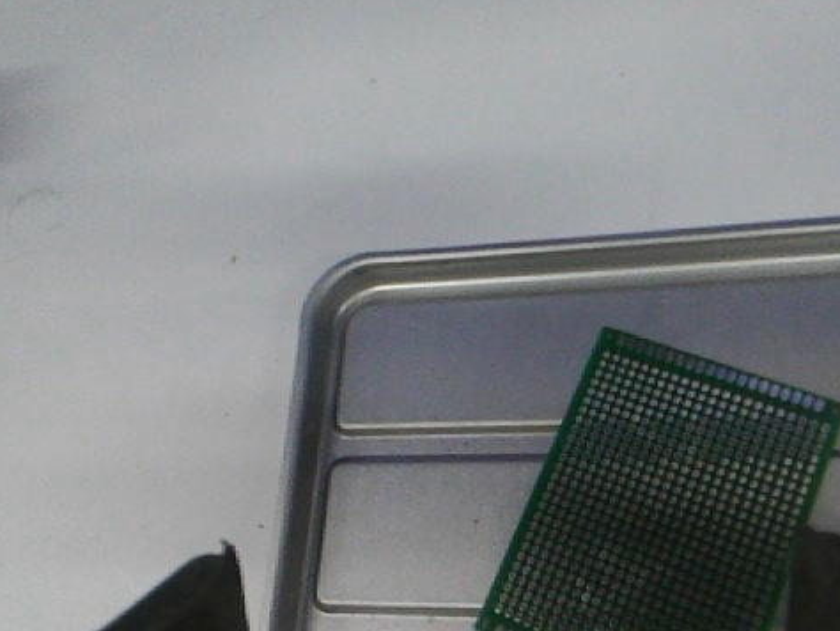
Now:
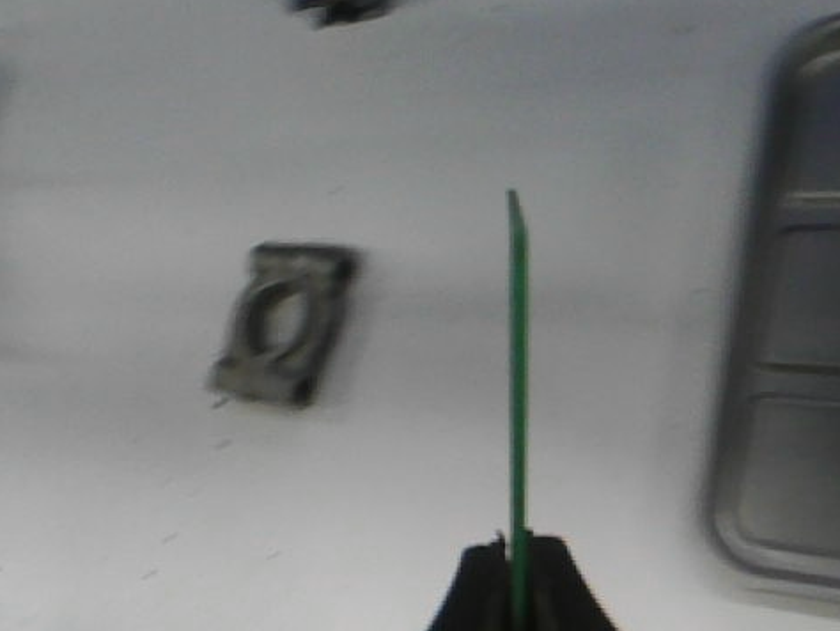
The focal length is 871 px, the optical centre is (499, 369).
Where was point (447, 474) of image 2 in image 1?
out of view
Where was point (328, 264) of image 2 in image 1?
out of view
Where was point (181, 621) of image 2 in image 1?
out of view
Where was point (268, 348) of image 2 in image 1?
out of view
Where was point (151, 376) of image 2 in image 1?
out of view
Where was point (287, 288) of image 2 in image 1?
out of view
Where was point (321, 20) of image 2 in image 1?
out of view
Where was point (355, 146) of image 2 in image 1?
out of view
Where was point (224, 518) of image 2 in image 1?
out of view
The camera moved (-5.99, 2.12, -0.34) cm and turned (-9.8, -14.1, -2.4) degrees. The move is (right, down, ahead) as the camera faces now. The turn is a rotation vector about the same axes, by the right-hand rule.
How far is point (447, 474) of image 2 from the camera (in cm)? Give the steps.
In image 1: out of view, so can't triangulate
Estimated depth ≈ 26.8 cm
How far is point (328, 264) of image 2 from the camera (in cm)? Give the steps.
In image 1: out of view, so can't triangulate
Estimated depth ≈ 29.2 cm
